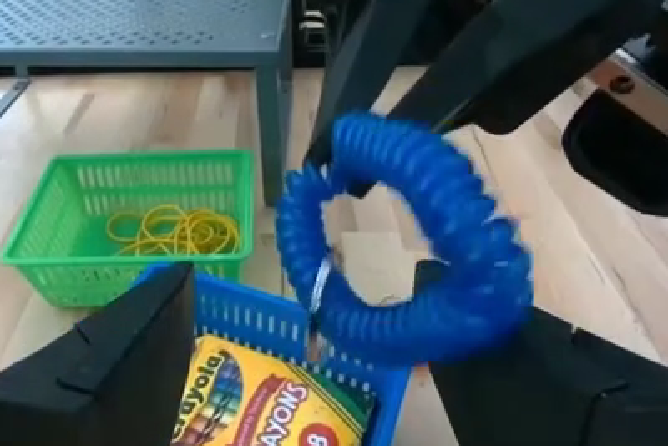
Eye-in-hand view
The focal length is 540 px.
Only counting the approach direction, the green basket located at (x=137, y=221) is forward of the fingertip plane by 28.7cm.
With respect to the gripper tips, the lateral displacement of the crayon box located at (x=263, y=415) is 0.8cm left.
In the left-right direction, the green basket located at (x=137, y=221) is displaced from the claw by 10.4cm left.
The crayon box located at (x=263, y=415) sits 26.0cm from the camera.
